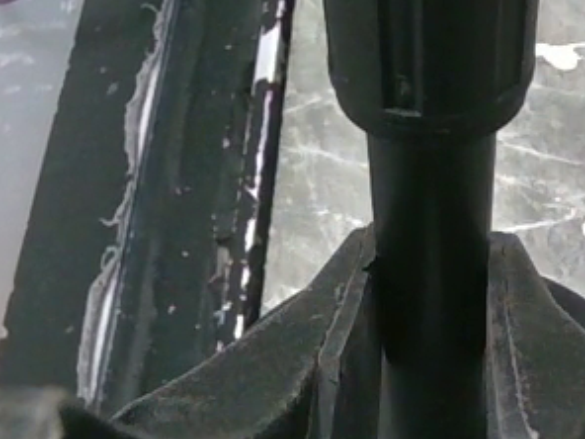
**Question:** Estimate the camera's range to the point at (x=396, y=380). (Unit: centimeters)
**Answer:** Looks like 12.7cm.

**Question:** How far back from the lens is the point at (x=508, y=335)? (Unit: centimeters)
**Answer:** Somewhere near 9.4cm.

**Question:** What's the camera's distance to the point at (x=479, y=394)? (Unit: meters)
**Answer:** It's 0.127m away.

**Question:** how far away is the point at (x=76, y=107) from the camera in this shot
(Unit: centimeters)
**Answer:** It's 44.7cm away.

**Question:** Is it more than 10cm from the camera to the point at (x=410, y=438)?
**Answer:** Yep

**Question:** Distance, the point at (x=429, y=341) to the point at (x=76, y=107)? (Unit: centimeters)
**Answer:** Around 35.5cm.

